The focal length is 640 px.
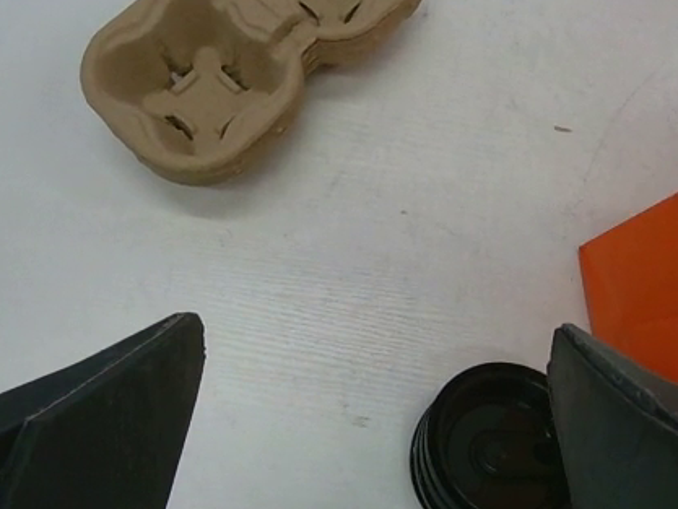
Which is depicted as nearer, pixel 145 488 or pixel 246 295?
pixel 145 488

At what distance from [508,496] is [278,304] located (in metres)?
0.168

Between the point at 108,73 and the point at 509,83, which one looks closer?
the point at 108,73

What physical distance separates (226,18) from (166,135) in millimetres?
76

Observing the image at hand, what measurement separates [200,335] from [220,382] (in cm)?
22.9

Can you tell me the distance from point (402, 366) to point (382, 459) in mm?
54

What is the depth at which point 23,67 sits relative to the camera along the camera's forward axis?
1.395ft

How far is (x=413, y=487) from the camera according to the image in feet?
1.176

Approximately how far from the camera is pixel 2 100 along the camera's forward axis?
1.377ft

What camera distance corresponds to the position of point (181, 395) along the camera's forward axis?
0.138 m

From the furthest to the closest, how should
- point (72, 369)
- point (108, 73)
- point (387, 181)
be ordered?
point (387, 181) → point (108, 73) → point (72, 369)

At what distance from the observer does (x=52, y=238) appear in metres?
0.397

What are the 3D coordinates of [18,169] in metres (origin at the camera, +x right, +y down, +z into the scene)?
(-0.196, -0.052, 0.408)

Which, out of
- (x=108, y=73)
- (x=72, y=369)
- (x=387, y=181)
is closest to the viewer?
(x=72, y=369)

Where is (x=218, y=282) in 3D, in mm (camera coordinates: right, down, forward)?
(-71, 17, 390)

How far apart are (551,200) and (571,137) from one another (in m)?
0.048

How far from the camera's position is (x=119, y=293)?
0.388 metres

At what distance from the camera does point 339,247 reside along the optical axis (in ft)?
1.297

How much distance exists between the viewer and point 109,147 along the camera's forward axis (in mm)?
411

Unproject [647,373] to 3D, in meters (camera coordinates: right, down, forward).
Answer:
(0.053, 0.020, 0.105)

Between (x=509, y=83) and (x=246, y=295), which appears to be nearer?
(x=246, y=295)

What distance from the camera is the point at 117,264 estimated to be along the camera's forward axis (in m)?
0.393

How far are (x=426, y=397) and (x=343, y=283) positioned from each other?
0.084 metres
